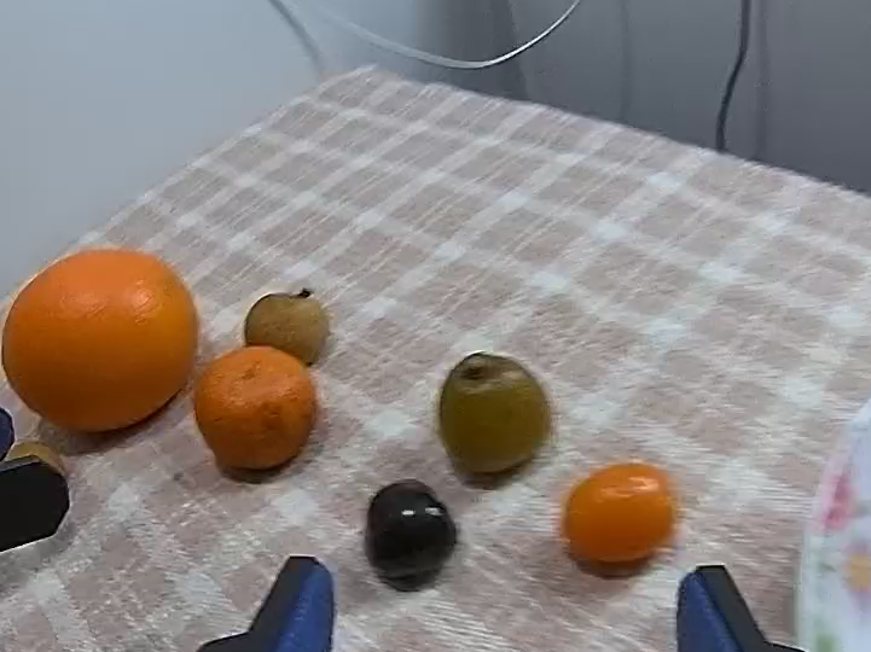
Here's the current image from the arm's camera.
Query: Give your best guess for how wide the dark shiny plum is. Use a full sentence.
Result: The true width of the dark shiny plum is 25 mm.
Query: Of the smaller mandarin and the brownish round fruit at (286, 326), which one is farther from the camera? Use a full sentence.
Result: Comparing the smaller mandarin and the brownish round fruit at (286, 326), the more distant object is the brownish round fruit.
Query: Tell me if the dull green fruit at (493, 412) is wider than 10 mm. (yes/no)
Result: yes
Query: Give me the width of the tiny kumquat, please. Use a full sentence.
Result: The breadth of the tiny kumquat is about 27 mm.
Query: i need the depth for the dark shiny plum
Use a full sentence.
Result: Seen from the camera, the dark shiny plum lies at a depth of 179 mm.
Query: Who's closer to the camera, the dull green fruit at (493, 412) or the checked woolly blanket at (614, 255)? Use a full sentence.
Result: Between the checked woolly blanket and the dull green fruit at (493, 412), the nearer to the camera turns out to be the dull green fruit.
